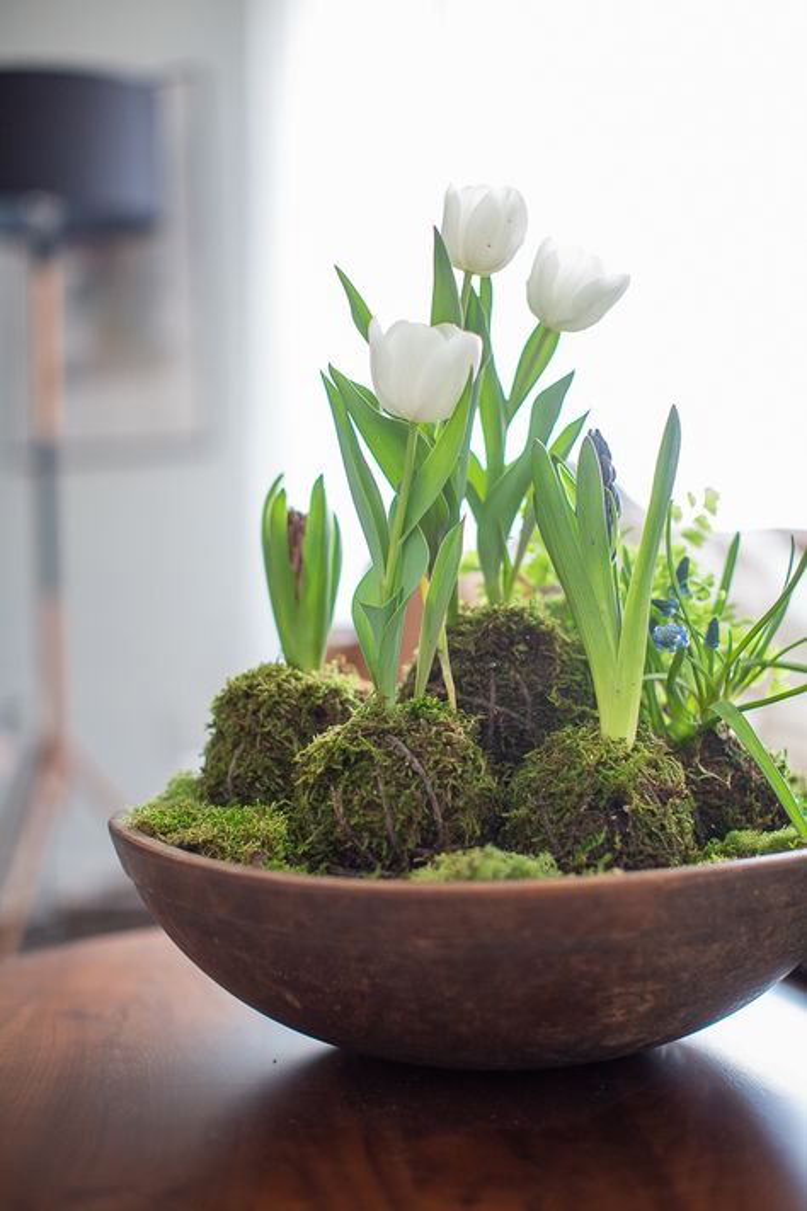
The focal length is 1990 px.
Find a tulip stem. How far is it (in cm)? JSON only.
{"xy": [399, 513], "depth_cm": 104.8}
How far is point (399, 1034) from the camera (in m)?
0.942
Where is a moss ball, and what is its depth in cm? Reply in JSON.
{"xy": [390, 789], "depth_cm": 99.2}
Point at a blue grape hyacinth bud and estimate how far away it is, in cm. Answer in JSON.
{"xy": [606, 479], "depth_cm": 107.3}
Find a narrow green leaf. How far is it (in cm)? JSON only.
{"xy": [646, 579], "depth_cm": 102.9}
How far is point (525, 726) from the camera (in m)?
1.070
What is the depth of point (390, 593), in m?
1.059
